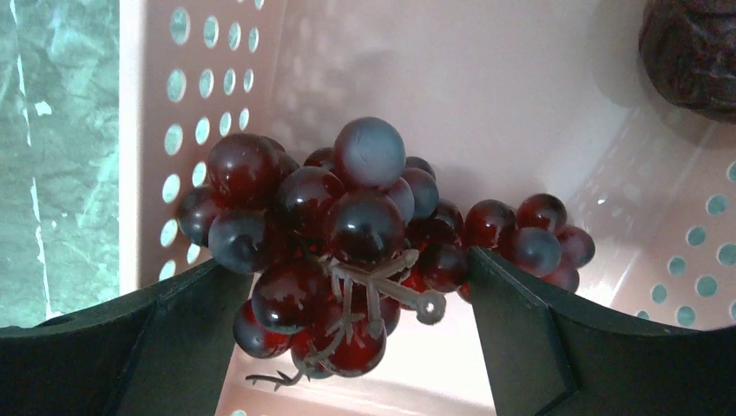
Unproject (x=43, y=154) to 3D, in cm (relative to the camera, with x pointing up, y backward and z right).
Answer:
(2.5, -18.3, -16.2)

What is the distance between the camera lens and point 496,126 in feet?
0.541

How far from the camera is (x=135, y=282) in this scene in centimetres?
10.6

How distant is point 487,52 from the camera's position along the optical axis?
0.154 meters

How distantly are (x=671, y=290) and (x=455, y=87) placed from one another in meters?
0.129

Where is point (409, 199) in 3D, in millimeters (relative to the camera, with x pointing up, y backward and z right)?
(2, -125, 11)

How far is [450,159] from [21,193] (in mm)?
217

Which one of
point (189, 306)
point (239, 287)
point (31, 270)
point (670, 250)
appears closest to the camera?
point (189, 306)

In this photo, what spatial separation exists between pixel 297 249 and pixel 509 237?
0.269ft

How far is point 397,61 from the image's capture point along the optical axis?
0.157m

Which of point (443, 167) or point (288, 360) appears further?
point (288, 360)

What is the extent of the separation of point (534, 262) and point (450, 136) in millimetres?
65

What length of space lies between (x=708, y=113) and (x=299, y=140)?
6.06 inches

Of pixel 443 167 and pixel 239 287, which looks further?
pixel 443 167

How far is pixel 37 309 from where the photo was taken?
21.7 centimetres

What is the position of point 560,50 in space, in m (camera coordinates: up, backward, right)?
(0.064, -0.153, 0.076)

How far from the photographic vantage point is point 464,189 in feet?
0.576

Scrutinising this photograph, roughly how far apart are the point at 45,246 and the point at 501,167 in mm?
241

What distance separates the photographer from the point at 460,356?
0.211 meters

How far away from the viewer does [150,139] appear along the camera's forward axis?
3.74 inches

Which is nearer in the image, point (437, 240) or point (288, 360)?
point (437, 240)

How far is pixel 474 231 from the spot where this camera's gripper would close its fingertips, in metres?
0.047

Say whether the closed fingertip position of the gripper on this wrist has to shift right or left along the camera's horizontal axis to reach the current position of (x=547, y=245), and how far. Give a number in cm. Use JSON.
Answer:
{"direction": "right", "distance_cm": 6.8}

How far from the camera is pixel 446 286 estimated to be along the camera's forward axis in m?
0.139

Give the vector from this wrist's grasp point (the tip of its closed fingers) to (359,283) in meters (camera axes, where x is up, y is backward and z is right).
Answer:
(-0.002, 0.046, 0.002)

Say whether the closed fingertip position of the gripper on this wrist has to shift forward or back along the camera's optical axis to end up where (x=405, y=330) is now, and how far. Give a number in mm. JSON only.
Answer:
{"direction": "forward", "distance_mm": 57}

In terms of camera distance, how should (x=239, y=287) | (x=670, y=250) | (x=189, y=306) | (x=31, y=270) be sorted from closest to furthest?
(x=189, y=306) < (x=239, y=287) < (x=670, y=250) < (x=31, y=270)
